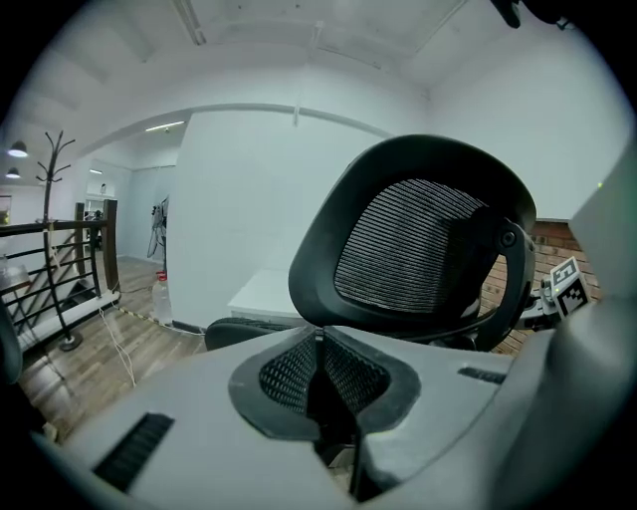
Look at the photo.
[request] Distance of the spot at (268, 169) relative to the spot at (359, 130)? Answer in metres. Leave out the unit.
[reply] 0.898
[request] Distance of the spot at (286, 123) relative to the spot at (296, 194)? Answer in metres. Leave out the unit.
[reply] 0.659
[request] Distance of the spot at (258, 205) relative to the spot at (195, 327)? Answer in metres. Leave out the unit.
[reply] 1.351
